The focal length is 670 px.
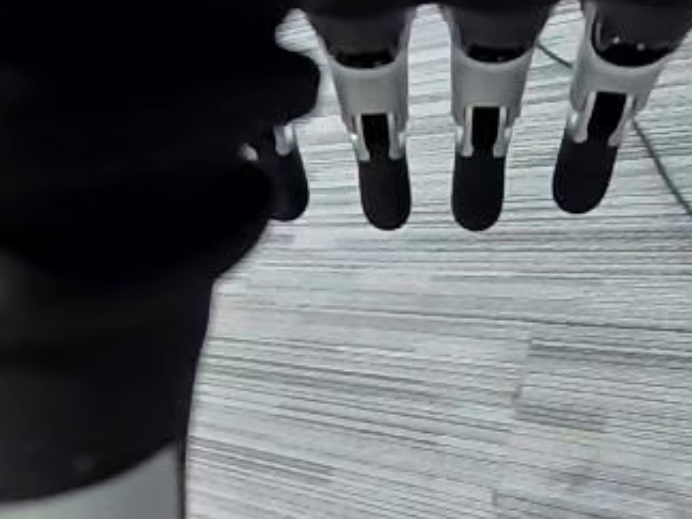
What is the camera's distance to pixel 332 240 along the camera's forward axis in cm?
84.2

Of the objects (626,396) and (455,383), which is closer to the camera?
(626,396)

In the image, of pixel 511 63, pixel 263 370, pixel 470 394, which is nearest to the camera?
pixel 511 63

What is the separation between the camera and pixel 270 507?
707 mm

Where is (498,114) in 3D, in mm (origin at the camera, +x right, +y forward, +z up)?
(38, 167, 36)

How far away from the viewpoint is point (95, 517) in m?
0.07

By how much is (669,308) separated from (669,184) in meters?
0.13

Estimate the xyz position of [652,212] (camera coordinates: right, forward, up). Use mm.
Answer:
(291, 611, 47)

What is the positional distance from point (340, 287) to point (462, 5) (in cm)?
71.5

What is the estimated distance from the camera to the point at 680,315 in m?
0.55

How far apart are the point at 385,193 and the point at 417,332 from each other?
1.693 feet

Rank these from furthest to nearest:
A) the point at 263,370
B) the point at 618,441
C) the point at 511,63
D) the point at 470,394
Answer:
the point at 263,370, the point at 470,394, the point at 618,441, the point at 511,63

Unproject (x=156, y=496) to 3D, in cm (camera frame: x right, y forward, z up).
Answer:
(-2.1, 7.8, -2.7)

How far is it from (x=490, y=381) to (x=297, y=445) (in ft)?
0.75

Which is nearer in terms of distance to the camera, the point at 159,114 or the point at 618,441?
the point at 159,114

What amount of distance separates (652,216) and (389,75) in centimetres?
53.0

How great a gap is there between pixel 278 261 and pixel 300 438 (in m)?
0.25

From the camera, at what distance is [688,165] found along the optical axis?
0.61 meters

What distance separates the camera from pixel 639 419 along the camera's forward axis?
530 mm

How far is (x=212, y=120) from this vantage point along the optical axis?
0.07m

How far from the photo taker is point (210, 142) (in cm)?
6.6

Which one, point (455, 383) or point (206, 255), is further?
point (455, 383)

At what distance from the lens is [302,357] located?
0.78m
